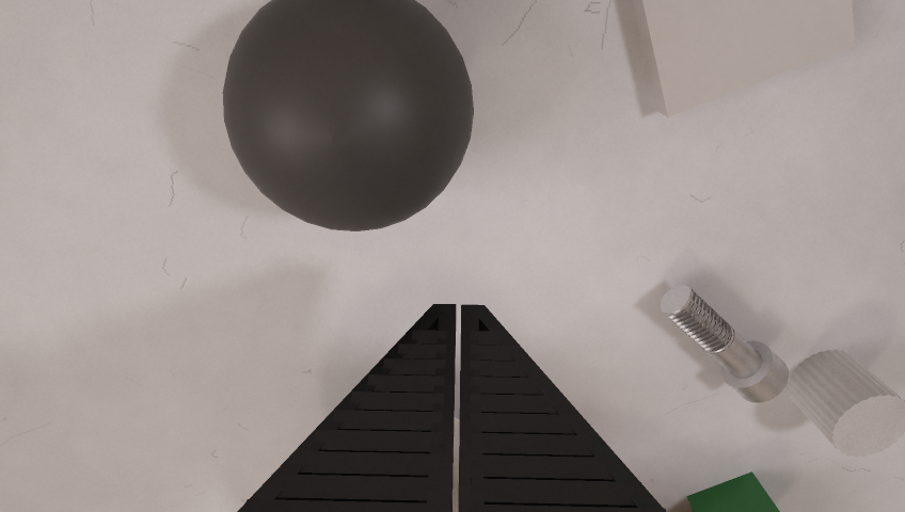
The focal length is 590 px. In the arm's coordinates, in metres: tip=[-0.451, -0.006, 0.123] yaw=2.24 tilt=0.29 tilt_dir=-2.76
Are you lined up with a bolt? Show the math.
Bolt: pixel (727, 347)
Where the gripper would land: (443, 209)
Gap right in the picture ~ 0.091 m
Gap up in the picture ~ -0.043 m
Picture right, in the arm's axes = (cos(yaw), sin(yaw)) = (cos(2.24), sin(2.24)) = (-0.620, 0.784)
Picture up, in the arm's axes = (-sin(yaw), cos(yaw)) = (-0.784, -0.620)
Move = gap right * picture right + gap up * picture up = 0.091 * (-0.620, 0.784) + (-0.043) * (-0.784, -0.620) = (-0.023, 0.098) m
Goal = tip + move = (-0.451, -0.006) + (-0.023, 0.098) = (-0.474, 0.092) m
Length of the move = sqrt((-0.023)**2 + 0.098**2) = 0.101 m
Lined up (within 0.02 m)? 0.101 >= 0.02, so no
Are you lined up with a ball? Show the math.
Ball: pixel (348, 109)
Where the gripper would land: (443, 209)
Gap right in the picture ~ -0.021 m
Gap up in the picture ~ 0.042 m
Picture right, in the arm's axes = (cos(yaw), sin(yaw)) = (cos(2.24), sin(2.24)) = (-0.620, 0.784)
Picture up, in the arm's axes = (-sin(yaw), cos(yaw)) = (-0.784, -0.620)
Move = gap right * picture right + gap up * picture up = -0.021 * (-0.620, 0.784) + 0.042 * (-0.784, -0.620) = (-0.020, -0.043) m
Goal = tip + move = (-0.451, -0.006) + (-0.020, -0.043) = (-0.471, -0.049) m
Length of the move = sqrt((-0.020)**2 + (-0.043)**2) = 0.047 m
Lined up (within 0.02 m)? 0.047 >= 0.02, so no
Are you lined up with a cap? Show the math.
Cap: pixel (847, 403)
Where the gripper would land: (443, 209)
Gap right in the picture ~ 0.132 m
Gap up in the picture ~ -0.061 m
Picture right, in the arm's axes = (cos(yaw), sin(yaw)) = (cos(2.24), sin(2.24)) = (-0.620, 0.784)
Picture up, in the arm's axes = (-sin(yaw), cos(yaw)) = (-0.784, -0.620)
Move = gap right * picture right + gap up * picture up = 0.132 * (-0.620, 0.784) + (-0.061) * (-0.784, -0.620) = (-0.034, 0.141) m
Goal = tip + move = (-0.451, -0.006) + (-0.034, 0.141) = (-0.485, 0.135) m
Length of the move = sqrt((-0.034)**2 + 0.141**2) = 0.145 m
Lined up (within 0.02 m)? 0.145 >= 0.02, so no
